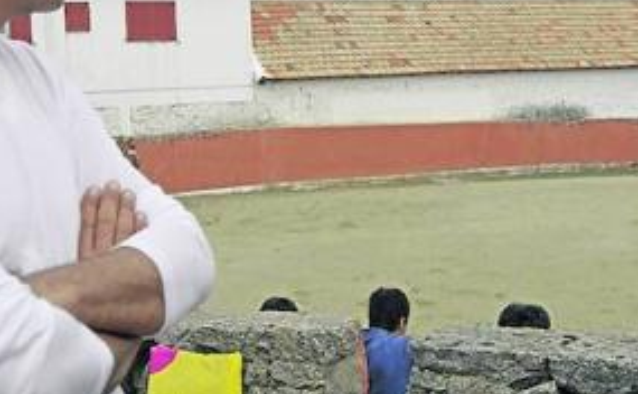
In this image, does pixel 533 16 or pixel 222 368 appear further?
pixel 533 16

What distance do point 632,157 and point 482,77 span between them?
6.34 m

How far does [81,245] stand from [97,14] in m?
27.6

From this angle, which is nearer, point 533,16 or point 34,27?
point 34,27

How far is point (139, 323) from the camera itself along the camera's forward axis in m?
1.58

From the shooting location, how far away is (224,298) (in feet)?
39.3

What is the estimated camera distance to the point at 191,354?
14.6 ft

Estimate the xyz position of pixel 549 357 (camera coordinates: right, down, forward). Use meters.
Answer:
(0.70, 0.49, 3.76)

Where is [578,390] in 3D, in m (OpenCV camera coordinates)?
(0.78, 0.58, 3.72)

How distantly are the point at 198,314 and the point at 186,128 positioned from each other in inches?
966

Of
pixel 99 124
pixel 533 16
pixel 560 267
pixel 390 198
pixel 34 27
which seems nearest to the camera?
pixel 99 124

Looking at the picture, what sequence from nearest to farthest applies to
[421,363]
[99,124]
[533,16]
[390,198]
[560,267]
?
1. [99,124]
2. [421,363]
3. [560,267]
4. [390,198]
5. [533,16]

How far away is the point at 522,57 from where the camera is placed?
102ft

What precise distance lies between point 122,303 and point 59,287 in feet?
0.31

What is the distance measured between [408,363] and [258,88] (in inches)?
986

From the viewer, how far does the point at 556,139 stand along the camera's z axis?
25.1 m

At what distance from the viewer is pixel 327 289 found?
1234cm

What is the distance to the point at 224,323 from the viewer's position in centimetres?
453

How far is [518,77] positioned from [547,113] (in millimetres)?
1160

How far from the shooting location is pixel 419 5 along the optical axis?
32571mm

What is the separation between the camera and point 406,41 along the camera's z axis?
3085cm

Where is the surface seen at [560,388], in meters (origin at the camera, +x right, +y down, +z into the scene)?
(0.74, 0.58, 3.77)

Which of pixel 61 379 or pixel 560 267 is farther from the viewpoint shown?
pixel 560 267
